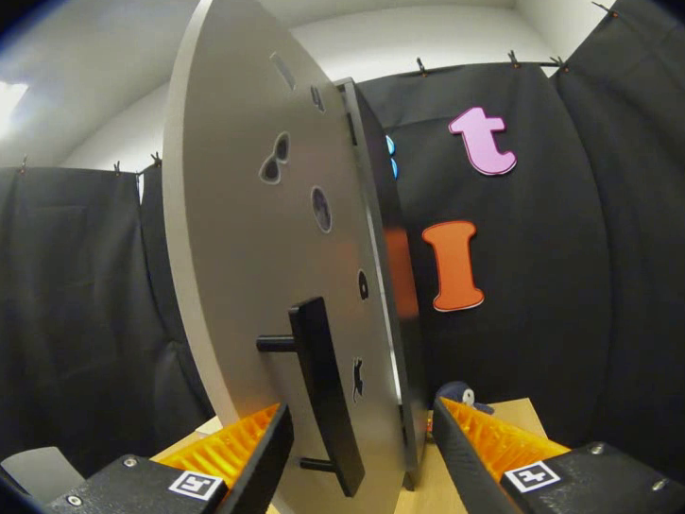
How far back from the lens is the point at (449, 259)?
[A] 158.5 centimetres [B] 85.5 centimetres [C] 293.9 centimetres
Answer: [B] 85.5 centimetres
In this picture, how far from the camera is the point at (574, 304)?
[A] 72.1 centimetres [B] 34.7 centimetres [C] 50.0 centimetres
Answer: [A] 72.1 centimetres
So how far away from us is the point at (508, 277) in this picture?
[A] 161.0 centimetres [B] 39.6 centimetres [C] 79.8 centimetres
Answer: [C] 79.8 centimetres
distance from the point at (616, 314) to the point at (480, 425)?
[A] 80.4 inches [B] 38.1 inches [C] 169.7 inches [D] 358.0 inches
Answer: [B] 38.1 inches
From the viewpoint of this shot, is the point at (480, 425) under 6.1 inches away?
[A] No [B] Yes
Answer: [B] Yes
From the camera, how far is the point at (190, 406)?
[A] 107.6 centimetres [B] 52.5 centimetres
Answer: [A] 107.6 centimetres
